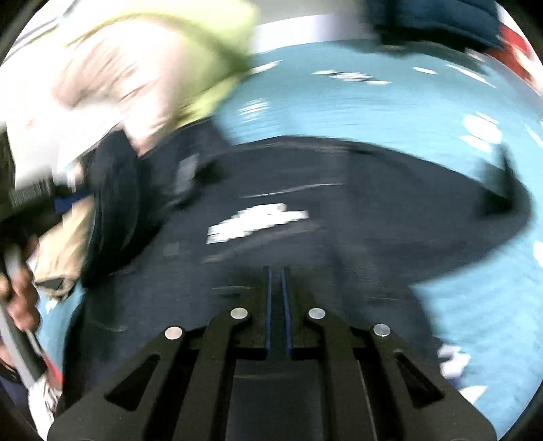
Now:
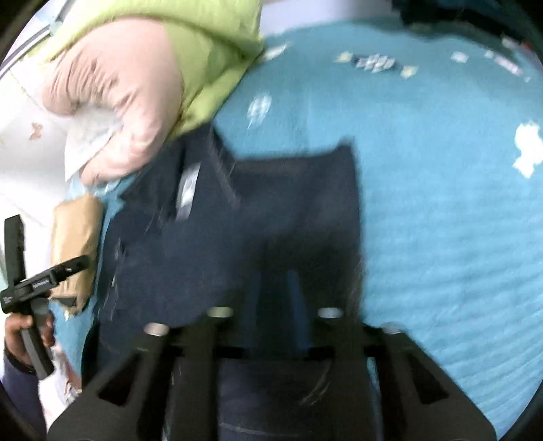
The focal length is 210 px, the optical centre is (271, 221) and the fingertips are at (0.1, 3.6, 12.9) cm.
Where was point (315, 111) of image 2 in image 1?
[301, 109]
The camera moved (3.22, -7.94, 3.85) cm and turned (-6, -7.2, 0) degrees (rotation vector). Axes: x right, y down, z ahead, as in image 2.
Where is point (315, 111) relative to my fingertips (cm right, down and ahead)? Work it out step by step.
Match in image 1: (301, 109)
Lens distortion: too large to triangulate
Depth ≈ 26.6 cm
Right of the camera ≈ 6.3 cm
Down from the camera ≈ -15.7 cm
From the fingertips = (right, down, depth) - fingertips = (6.3, -15.7, 26.6) - (0.1, 3.6, 12.9) = (6.2, -19.3, 13.7) cm
Between the fingers? no
